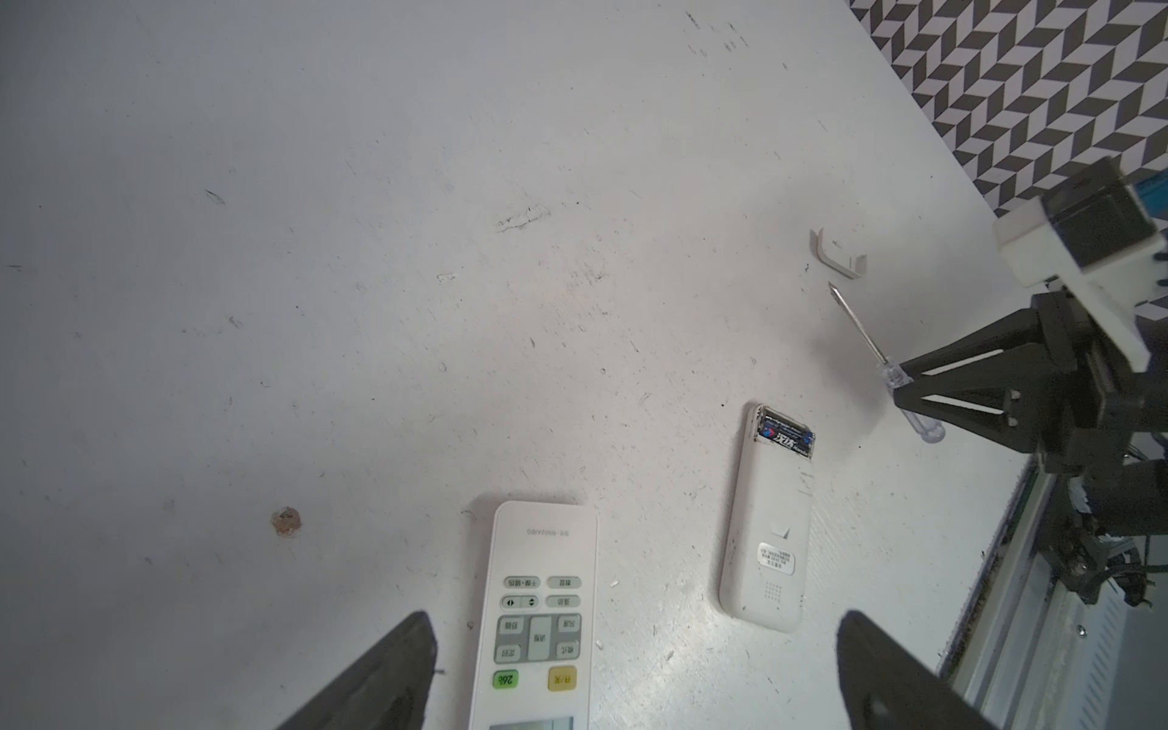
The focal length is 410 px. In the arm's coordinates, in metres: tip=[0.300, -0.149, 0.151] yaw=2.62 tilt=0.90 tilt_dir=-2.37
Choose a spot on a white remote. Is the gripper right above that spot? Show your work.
White remote: pixel (533, 667)
Where the gripper would land: (543, 604)
Error right in the image ≈ -0.003 m
Error up in the image ≈ -0.026 m
Image right, in the arm's axes = (cos(yaw), sin(yaw)) = (cos(2.62), sin(2.62)) = (-0.867, 0.498)
Image up, in the arm's axes = (-sin(yaw), cos(yaw)) = (-0.498, -0.867)
Move = error right · image right + error up · image up = -0.003 · (-0.867, 0.498) + (-0.026) · (-0.498, -0.867) = (0.016, 0.021) m
Target = tip + move = (0.300, -0.149) + (0.016, 0.021) = (0.316, -0.128) m
Length of the move = √(0.016² + 0.021²) = 0.026 m
Lined up (within 0.02 m)? 0.026 ≥ 0.02, so no
